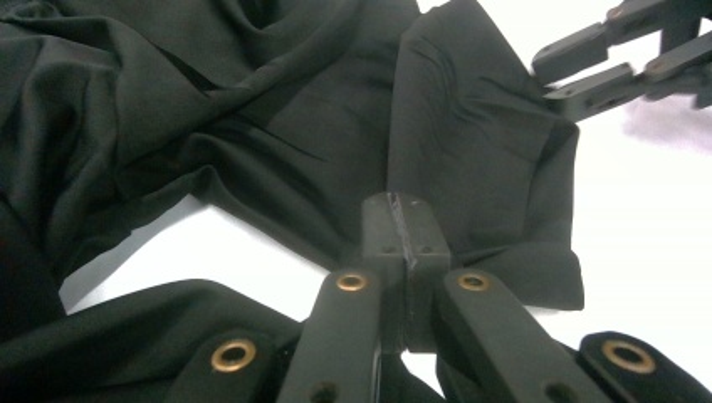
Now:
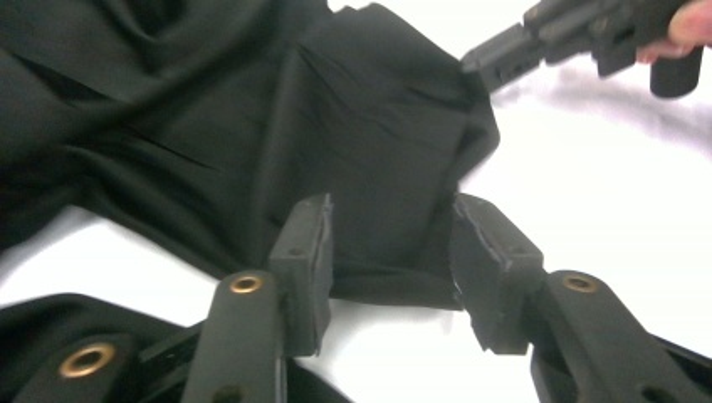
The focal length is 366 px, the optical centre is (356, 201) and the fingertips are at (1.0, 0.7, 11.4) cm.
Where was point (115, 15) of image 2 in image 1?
[222, 3]
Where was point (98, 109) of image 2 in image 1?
[224, 97]
